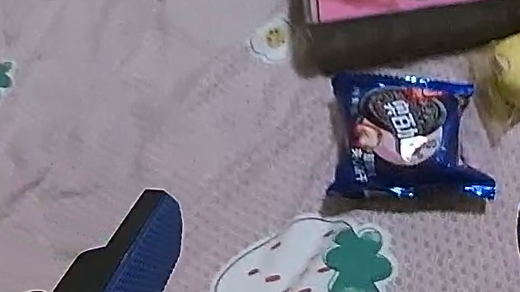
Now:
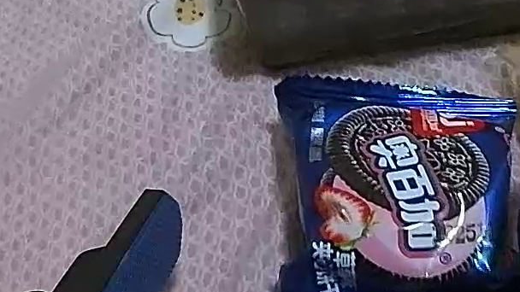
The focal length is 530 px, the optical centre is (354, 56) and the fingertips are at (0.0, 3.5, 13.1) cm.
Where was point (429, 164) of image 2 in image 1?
[415, 113]
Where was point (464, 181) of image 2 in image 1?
[432, 120]
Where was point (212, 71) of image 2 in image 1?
[292, 73]
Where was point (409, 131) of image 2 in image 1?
[405, 98]
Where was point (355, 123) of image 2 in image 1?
[376, 95]
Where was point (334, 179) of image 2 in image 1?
[363, 120]
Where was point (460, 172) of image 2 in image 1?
[431, 116]
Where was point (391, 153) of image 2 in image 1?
[394, 108]
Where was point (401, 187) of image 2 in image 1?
[398, 123]
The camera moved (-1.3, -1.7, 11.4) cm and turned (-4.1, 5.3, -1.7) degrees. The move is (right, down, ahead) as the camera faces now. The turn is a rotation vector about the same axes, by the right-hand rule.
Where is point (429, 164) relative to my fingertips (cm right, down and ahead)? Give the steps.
Same point in image 1: (415, 113)
Lens distortion: small
Corrected for the turn = (415, 113) rotated by (4.1, -5.3, 1.7) degrees = (364, 76)
Parallax in y = 76 − 164 = -88 px
Pixels from centre = 76 − 56 = 20 px
Depth = (focal length × move down − pixels from centre × move ahead) / parallax = (530 × (-1.7) − 20 × 11.4) / (-88) = (-901 − 228) / (-88) = -1129 / (-88) = 12.8 cm
Right of the camera = (x − centre x) × depth / focal length = (429 − 354) × 12.8 / 530 = 1.8 cm
Down from the camera = (y − centre y) × depth / focal length = (164 − 56) × 12.8 / 530 = 2.6 cm
Offset = (right, down, depth) − fingertips = (1.8, 2.6, 12.8) − (0.0, 3.5, 13.1) = (1.8, -0.9, -0.3) cm
Between the fingers? yes
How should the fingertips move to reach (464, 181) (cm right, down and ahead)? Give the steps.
Same point in image 1: (432, 120)
Lens distortion: small
Corrected for the turn = (432, 120) rotated by (4.1, -5.3, 1.7) degrees = (381, 83)
Parallax in y = 83 − 181 = -98 px
Pixels from centre = 83 − 56 = 27 px
Depth = (focal length × move down − pixels from centre × move ahead) / parallax = (530 × (-1.7) − 27 × 11.4) / (-98) = (-901 − 307.8) / (-98) = -1208.8 / (-98) = 12.3 cm
Right of the camera = (x − centre x) × depth / focal length = (464 − 354) × 12.3 / 530 = 2.6 cm
Down from the camera = (y − centre y) × depth / focal length = (181 − 56) × 12.3 / 530 = 2.9 cm
Offset = (right, down, depth) − fingertips = (2.6, 2.9, 12.3) − (0.0, 3.5, 13.1) = (2.6, -0.6, -0.8) cm
Between the fingers? maybe
